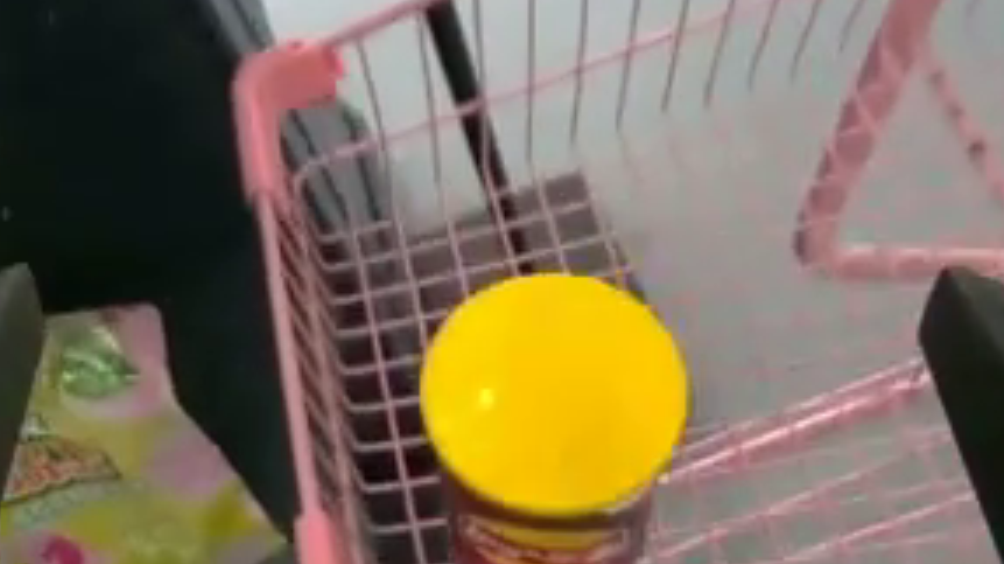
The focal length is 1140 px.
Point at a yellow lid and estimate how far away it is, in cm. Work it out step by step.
Pixel: (550, 362)
Opposite edges: (421, 395), (687, 395)
Apparent size = 687 - 421 = 266 px
Actual size ≈ 6.9 cm
Depth = focal length * actual size / apparent size = 1140 * 6.9 / 266 = 29.6 cm
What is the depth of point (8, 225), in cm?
70.7
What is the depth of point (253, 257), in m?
0.74
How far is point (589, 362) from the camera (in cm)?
30.1
